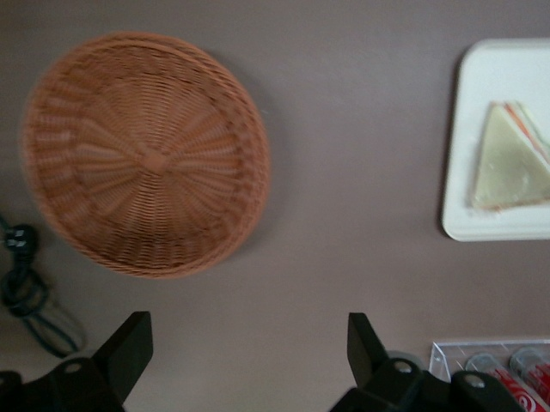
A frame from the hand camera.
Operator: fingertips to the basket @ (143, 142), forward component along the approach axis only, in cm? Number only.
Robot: 28.8
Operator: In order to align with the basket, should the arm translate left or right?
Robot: left
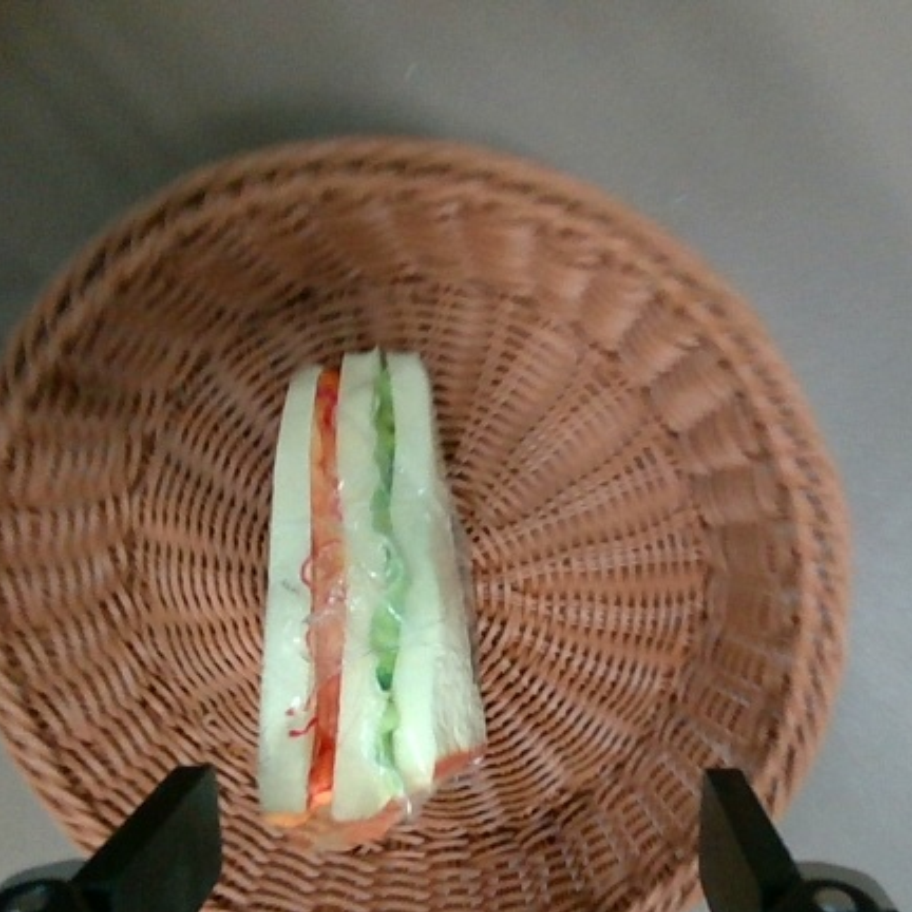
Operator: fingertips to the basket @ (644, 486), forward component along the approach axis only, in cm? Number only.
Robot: 14.3
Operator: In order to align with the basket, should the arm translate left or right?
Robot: right
